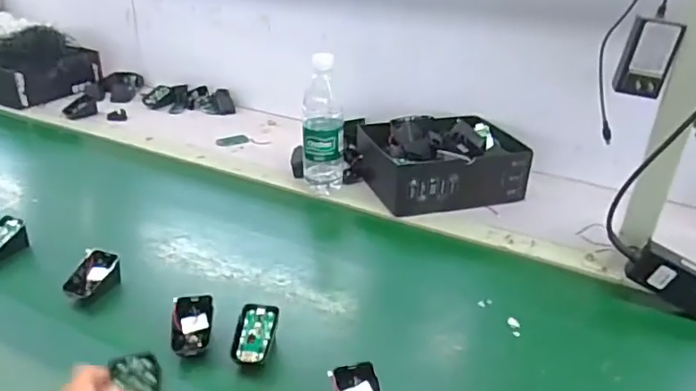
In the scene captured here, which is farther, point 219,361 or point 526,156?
point 526,156

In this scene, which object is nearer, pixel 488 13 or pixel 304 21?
pixel 488 13

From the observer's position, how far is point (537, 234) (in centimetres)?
85.5

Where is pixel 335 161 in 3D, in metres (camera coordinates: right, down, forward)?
(-0.021, -0.059, 0.924)

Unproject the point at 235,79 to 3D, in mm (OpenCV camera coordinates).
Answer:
(-266, -274, 1269)

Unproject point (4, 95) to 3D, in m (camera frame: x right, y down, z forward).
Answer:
(-0.784, -0.229, 1.230)

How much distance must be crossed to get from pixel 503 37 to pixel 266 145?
19.48 inches

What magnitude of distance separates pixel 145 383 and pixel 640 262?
1.904 ft

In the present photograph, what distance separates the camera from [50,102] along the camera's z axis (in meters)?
1.248

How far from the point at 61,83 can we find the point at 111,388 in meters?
1.051

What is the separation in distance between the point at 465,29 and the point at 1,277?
86.8 cm

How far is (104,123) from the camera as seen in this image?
1164mm

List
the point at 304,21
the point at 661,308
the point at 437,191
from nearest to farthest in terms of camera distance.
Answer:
the point at 661,308 → the point at 437,191 → the point at 304,21

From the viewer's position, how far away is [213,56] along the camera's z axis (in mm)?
1268

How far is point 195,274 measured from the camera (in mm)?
721

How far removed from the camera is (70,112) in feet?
3.858

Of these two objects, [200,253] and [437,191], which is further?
[437,191]

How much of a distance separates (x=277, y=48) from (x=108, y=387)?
88.9cm

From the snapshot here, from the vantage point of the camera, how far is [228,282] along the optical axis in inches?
28.00

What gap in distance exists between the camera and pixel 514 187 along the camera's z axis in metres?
0.883

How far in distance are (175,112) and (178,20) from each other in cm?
23.6

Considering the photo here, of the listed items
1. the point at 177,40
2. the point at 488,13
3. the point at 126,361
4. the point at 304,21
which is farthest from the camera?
the point at 177,40

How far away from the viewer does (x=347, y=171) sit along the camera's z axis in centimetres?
94.2
